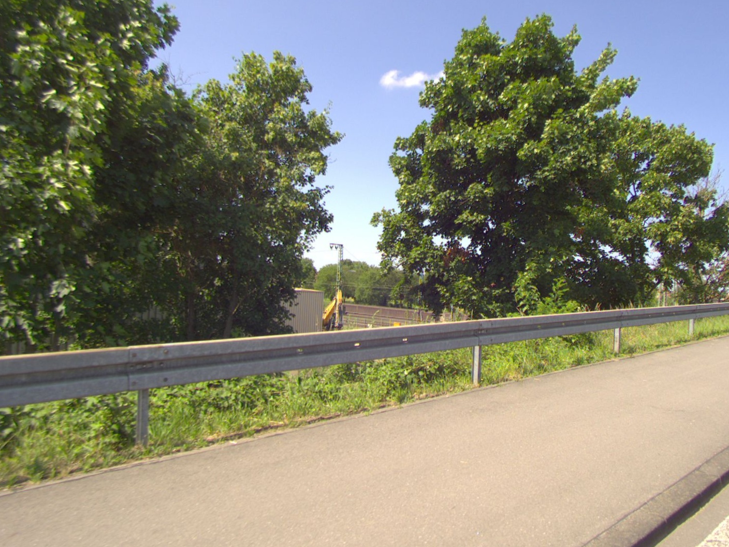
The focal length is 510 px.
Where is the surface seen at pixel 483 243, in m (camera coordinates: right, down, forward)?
(3.91, -0.95, 16.84)

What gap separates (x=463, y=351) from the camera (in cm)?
741

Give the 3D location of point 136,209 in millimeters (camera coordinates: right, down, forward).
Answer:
(-3226, -882, 7343)

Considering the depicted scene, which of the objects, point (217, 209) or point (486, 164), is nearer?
point (217, 209)

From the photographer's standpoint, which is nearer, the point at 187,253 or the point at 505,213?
the point at 187,253

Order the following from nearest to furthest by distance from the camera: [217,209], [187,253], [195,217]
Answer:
[195,217], [217,209], [187,253]

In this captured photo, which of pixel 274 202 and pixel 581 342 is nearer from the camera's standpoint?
pixel 274 202

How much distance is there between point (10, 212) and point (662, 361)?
30.4 ft

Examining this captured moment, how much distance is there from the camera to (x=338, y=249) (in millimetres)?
76169

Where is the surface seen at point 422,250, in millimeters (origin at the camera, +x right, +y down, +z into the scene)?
(1869, -709, 16426)

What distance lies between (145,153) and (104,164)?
58 cm

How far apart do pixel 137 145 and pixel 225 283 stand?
3580 millimetres

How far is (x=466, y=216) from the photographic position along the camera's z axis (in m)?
14.5

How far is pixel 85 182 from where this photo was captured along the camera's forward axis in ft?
16.1

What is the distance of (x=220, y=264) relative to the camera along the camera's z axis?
8.78 metres

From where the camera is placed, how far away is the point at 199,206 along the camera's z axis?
7.48m

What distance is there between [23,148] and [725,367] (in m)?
9.79

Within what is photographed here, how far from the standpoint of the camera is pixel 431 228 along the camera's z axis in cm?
1652

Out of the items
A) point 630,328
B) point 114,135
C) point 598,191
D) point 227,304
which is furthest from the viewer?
point 598,191

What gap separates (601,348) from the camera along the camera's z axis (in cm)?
886

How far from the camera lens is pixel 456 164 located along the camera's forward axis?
14.7m

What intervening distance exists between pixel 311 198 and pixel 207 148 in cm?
178

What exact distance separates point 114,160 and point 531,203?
11342 millimetres
